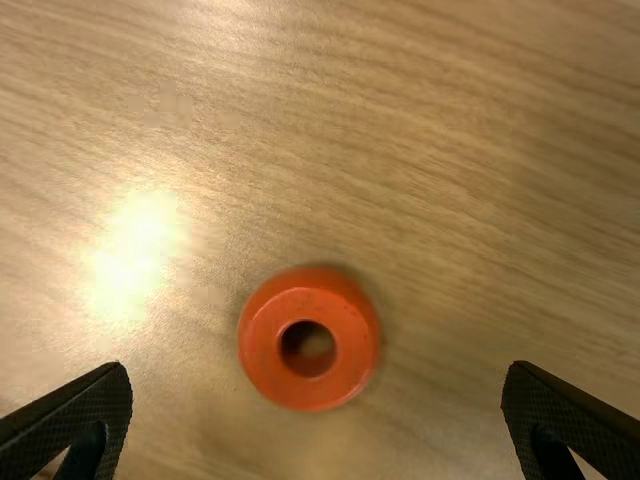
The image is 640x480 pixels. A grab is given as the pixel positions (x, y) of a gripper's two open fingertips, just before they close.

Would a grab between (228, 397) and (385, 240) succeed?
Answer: Yes

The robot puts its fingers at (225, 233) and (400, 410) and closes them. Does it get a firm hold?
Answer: Yes

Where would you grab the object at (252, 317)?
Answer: [[210, 315], [410, 339]]

